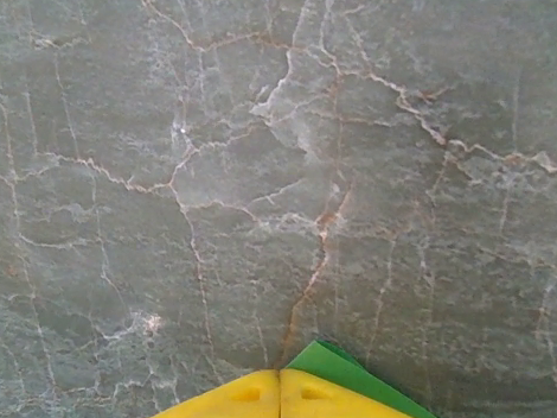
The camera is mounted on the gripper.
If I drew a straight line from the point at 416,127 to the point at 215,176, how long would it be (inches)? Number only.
1.5
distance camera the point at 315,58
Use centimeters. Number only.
8.1
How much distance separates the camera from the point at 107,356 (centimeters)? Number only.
10.5
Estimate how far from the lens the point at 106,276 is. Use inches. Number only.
4.0
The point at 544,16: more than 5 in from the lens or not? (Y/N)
N
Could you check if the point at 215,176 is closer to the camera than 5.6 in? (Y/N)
Y
